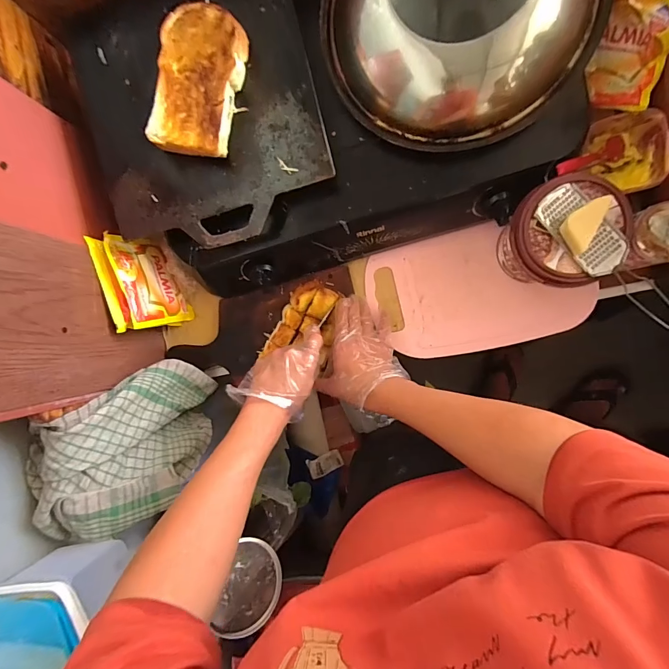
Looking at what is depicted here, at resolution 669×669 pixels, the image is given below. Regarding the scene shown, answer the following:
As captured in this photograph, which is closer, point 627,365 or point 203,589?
point 203,589

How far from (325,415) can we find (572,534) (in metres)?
0.939

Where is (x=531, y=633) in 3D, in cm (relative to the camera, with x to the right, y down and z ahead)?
(9.6, 14.5, 17.7)

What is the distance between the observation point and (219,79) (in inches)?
17.63

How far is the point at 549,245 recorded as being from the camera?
0.460m

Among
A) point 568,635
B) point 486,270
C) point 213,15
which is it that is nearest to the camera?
point 568,635

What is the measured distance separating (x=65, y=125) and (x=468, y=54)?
0.569m

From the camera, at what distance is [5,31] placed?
0.488m

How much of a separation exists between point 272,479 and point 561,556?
1.987 feet

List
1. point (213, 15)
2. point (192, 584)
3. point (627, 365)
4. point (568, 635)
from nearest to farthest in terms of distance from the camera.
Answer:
point (568, 635), point (192, 584), point (213, 15), point (627, 365)

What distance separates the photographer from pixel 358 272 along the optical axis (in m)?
0.619

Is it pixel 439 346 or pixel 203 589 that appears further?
pixel 439 346

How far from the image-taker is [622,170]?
21.34 inches

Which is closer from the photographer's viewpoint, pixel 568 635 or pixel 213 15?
pixel 568 635

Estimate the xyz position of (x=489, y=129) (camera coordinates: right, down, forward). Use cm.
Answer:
(18.8, -24.7, 46.8)

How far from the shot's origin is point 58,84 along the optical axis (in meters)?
0.559

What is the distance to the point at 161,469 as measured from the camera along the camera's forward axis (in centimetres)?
52.7

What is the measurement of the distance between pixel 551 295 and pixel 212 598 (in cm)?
60.5

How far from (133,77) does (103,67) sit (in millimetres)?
39

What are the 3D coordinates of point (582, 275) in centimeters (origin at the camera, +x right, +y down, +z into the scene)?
(29.8, -7.0, 45.7)

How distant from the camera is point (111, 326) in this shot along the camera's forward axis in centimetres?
53.5

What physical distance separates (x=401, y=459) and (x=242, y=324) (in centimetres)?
57.4

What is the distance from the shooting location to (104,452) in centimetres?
47.3
